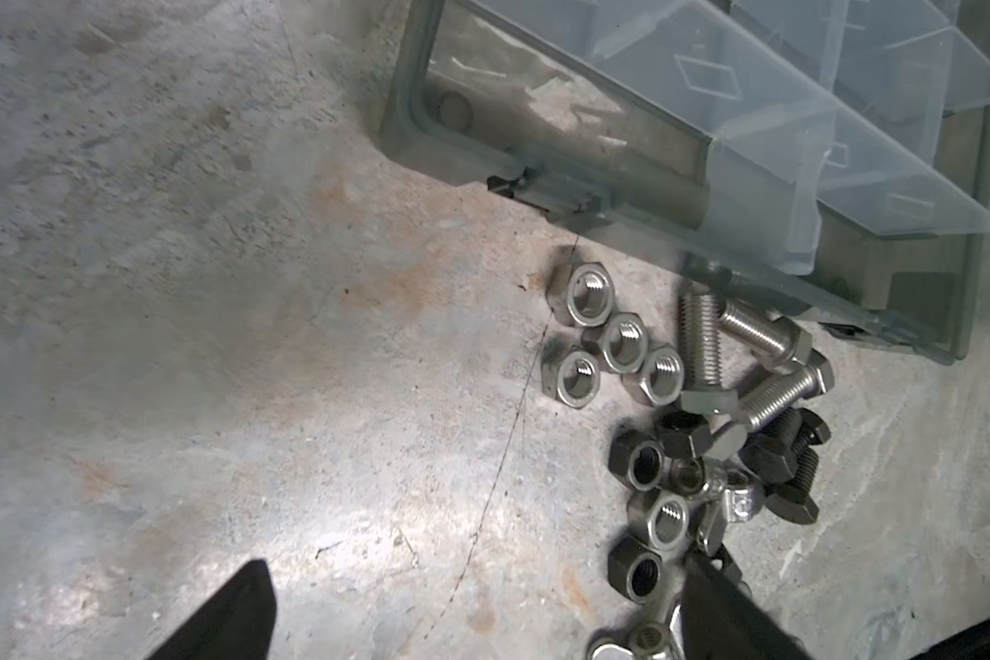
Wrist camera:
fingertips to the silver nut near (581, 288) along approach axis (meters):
0.123
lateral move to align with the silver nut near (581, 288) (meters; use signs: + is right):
+0.045
